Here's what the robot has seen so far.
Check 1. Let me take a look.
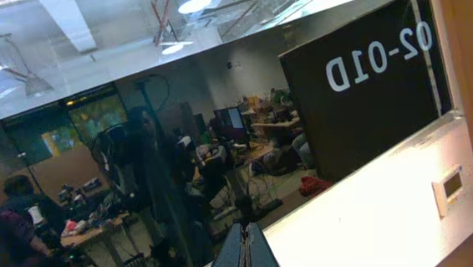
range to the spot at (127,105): 22 inches
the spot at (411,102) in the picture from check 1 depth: 31 inches
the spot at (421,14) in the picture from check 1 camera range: 31 inches
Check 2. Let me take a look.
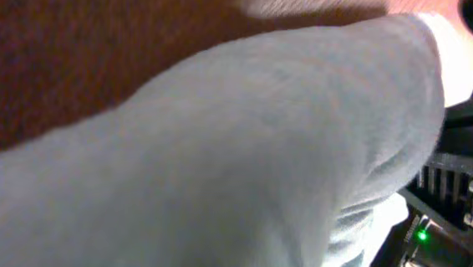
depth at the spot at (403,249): 15 inches
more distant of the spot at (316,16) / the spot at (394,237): The spot at (394,237)
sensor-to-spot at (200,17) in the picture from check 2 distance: 3 inches
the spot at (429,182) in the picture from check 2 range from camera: 5 inches
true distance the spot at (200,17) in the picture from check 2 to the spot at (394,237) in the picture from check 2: 17 inches
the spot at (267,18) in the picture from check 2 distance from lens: 4 inches
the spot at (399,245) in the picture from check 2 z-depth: 15 inches
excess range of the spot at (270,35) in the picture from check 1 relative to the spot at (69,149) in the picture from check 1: 4 inches
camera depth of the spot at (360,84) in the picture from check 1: 28 inches
